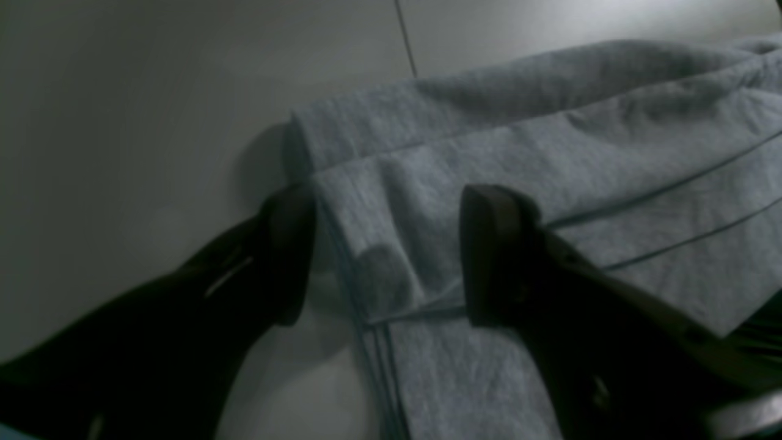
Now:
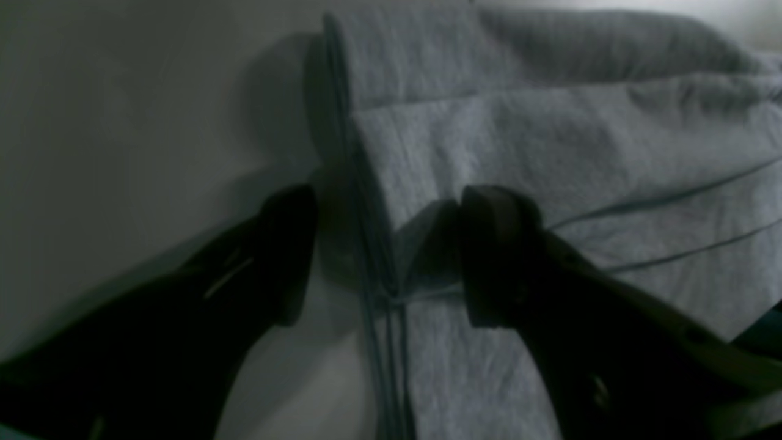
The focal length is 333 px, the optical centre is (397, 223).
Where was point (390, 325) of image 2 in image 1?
[378, 342]
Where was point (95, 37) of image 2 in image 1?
[132, 155]
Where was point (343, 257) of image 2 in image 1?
[331, 291]
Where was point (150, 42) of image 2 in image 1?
[169, 152]
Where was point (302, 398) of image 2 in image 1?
[311, 409]
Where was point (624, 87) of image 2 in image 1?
[564, 114]
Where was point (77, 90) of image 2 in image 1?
[124, 194]
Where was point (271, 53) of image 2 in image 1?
[256, 143]
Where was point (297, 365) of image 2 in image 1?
[304, 382]
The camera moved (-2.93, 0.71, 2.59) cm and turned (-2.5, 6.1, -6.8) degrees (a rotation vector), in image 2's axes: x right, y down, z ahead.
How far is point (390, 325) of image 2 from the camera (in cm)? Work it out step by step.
Match in image 1: (378, 342)
Lens distortion: small
Without the rotation = (378, 342) rotated by (2.5, -6.1, 6.8) degrees = (330, 322)
Shift in x = 330 - 390 = -60 px
Pixels from centre = 330 - 397 = -67 px
Depth = (focal length × move right - pixels from centre × move ahead) / shift = (333 × (-2.93) - (-67) × 2.59) / (-60) = (-975.69 - (-173.53)) / (-60) = -802.16 / (-60) = 13.4 cm
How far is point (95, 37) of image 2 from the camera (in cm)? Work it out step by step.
Match in image 1: (132, 155)
Lens distortion: small
Without the rotation = (132, 155) rotated by (2.5, -6.1, 6.8) degrees = (77, 95)
Shift in y = 95 - 37 = 58 px
Pixels from centre = 95 - 223 = -128 px
Depth = (focal length × move down - pixels from centre × move ahead) / shift = (333 × 0.71 - (-128) × 2.59) / 58 = (236.43 - (-331.52)) / 58 = 567.95 / 58 = 9.8 cm
